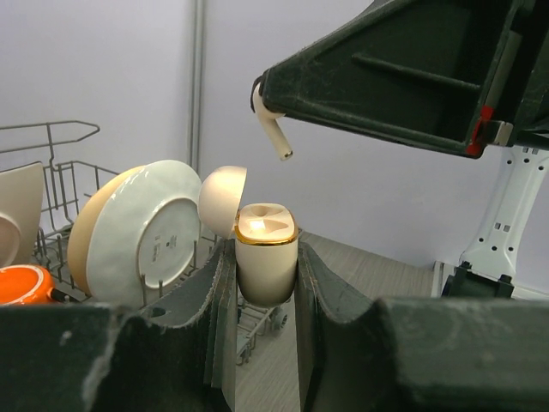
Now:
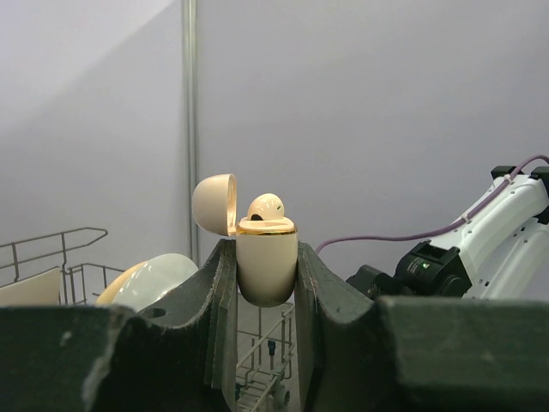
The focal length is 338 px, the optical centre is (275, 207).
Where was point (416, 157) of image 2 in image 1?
hidden
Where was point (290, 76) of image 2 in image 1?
out of view
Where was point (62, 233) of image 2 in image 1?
[47, 124]
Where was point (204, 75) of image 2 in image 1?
out of view
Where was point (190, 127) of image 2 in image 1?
[197, 14]
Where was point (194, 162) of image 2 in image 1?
[199, 59]
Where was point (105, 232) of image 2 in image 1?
[96, 128]
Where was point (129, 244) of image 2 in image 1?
[124, 144]
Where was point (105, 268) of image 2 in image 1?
[97, 168]
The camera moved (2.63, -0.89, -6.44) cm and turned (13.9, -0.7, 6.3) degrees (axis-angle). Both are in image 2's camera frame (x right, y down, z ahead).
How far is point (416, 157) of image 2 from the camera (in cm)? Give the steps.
Match in image 1: hidden, so can't triangulate
Estimated depth ≈ 77.5 cm
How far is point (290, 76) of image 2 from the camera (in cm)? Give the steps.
Match in image 1: out of view, so can't triangulate
Estimated depth ≈ 88.5 cm
